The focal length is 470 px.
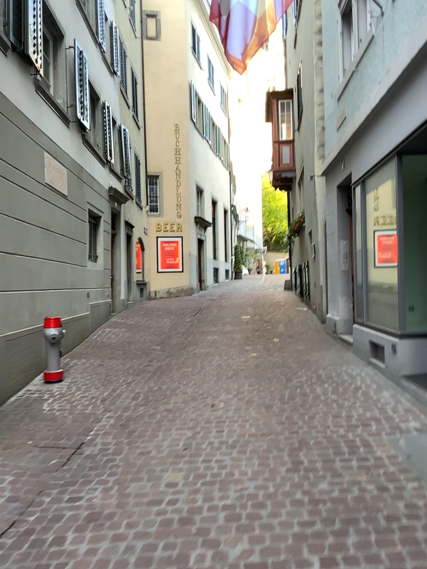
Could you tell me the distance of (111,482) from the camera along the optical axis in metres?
3.03

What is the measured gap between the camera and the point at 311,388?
469 cm

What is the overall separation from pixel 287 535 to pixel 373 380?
2.96 m

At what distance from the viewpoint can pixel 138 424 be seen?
403 cm

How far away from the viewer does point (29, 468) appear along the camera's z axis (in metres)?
3.31

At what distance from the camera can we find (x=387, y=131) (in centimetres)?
487

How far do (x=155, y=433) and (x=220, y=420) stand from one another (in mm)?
562

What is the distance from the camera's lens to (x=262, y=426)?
3.76 m

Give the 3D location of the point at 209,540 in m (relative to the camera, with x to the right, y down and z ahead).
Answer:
(-0.02, 1.29, 2.32)

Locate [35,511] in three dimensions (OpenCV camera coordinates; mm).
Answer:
(-1046, 1377, 2773)

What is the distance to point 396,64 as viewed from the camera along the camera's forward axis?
413 cm

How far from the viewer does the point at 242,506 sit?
2596 mm

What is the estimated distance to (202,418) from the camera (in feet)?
13.4

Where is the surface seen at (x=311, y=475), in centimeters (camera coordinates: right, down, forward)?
(60, 121, 287)

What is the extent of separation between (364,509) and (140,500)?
50.1 inches

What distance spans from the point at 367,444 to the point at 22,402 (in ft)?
10.9
